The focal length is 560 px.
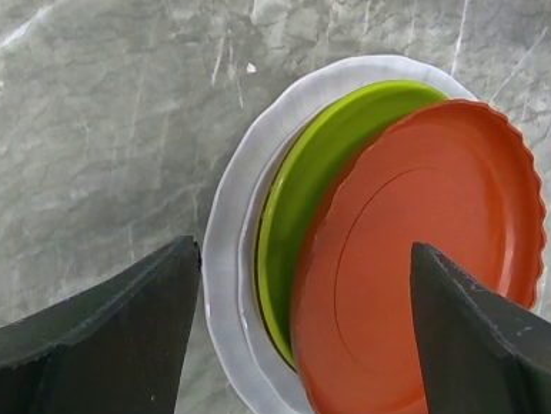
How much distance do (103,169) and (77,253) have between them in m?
0.040

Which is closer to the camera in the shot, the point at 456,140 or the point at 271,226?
the point at 271,226

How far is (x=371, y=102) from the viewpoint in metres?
0.241

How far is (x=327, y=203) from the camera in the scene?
21.9 centimetres

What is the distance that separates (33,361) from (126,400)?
0.033 metres

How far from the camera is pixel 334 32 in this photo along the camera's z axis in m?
0.314

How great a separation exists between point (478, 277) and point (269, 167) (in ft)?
0.465

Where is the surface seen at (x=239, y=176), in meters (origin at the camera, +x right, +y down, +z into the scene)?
(-0.016, -0.014, 0.249)

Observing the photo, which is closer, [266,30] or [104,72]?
[104,72]

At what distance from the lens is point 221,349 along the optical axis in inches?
9.87

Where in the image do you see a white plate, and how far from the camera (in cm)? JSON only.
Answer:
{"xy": [229, 254], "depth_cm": 24.8}

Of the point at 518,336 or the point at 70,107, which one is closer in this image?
the point at 518,336

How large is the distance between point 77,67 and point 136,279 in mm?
172

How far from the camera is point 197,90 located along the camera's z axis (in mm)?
281

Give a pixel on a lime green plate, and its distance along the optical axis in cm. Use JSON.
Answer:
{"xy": [307, 162], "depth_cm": 23.0}

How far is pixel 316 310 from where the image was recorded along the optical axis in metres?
0.240

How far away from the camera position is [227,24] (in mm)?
285

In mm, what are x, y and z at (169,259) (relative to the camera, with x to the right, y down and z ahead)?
(-24, 12, 128)

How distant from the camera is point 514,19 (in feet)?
1.246
